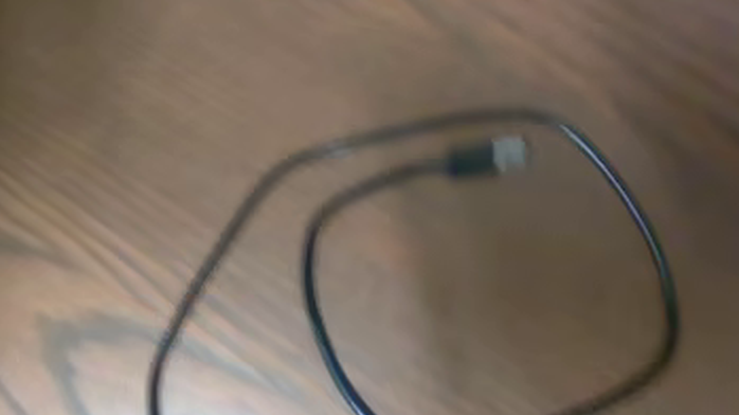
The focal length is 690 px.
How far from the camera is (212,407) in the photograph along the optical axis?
297 millimetres

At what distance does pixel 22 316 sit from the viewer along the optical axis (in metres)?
0.306

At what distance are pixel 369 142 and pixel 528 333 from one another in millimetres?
111

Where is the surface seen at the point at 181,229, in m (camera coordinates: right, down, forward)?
(-0.090, 0.010, 0.318)

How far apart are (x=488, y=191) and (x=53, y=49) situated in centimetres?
23.0

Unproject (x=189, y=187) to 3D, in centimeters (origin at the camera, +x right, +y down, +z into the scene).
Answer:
(-8.7, -1.0, 32.4)

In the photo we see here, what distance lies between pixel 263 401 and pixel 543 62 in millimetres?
201

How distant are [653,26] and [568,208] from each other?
9.5 centimetres

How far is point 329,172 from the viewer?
32.6cm

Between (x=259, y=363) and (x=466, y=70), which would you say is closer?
(x=259, y=363)

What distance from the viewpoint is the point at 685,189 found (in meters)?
0.325

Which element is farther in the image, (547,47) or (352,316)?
(547,47)

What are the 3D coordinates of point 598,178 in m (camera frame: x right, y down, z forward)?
(0.098, -0.012, 0.326)

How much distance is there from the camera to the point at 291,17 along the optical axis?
348 mm

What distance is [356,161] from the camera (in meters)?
0.327

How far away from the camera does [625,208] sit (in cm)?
32.2

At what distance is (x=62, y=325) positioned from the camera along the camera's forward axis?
30.6 centimetres

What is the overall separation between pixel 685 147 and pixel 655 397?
10.9cm

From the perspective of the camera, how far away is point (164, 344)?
0.304 metres

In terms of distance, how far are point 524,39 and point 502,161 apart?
0.061 meters

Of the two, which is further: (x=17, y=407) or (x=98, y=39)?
(x=98, y=39)
